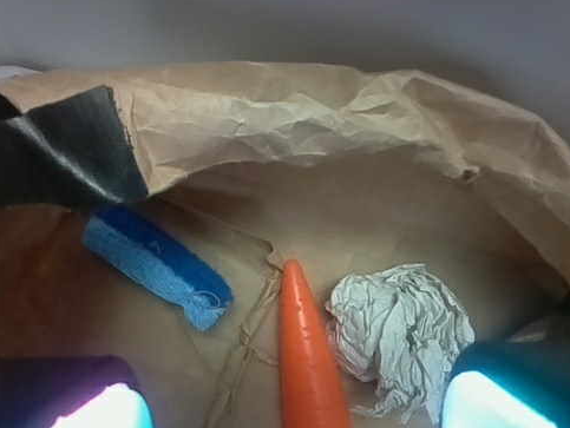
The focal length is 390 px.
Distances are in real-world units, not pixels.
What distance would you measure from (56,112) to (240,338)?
12.9cm

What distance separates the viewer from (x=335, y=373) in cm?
16.1

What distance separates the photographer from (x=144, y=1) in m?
0.194

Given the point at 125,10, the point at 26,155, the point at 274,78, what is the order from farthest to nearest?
the point at 125,10 → the point at 274,78 → the point at 26,155

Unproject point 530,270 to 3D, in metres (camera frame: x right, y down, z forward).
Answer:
(0.121, 0.027, 0.186)

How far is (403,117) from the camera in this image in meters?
0.094

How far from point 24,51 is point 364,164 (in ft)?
0.626

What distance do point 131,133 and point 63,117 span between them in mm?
13

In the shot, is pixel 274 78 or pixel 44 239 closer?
pixel 274 78

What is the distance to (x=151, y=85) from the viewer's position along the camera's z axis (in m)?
0.083

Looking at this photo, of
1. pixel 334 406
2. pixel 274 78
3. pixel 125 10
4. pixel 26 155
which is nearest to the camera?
pixel 26 155

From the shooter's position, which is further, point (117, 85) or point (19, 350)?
point (19, 350)

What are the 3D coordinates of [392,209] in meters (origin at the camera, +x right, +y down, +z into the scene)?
(0.050, -0.002, 0.181)

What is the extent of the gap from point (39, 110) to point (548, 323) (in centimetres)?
21.4

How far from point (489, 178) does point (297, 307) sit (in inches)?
3.60

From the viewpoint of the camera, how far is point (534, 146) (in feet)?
0.328

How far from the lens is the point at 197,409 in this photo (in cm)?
16.7

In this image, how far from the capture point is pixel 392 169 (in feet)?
0.532

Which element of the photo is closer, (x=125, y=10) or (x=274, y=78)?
(x=274, y=78)

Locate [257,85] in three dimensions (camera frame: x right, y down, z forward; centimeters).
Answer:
(-0.6, -2.9, 9.0)

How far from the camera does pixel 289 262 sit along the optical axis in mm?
172

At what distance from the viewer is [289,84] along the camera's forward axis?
0.092 m
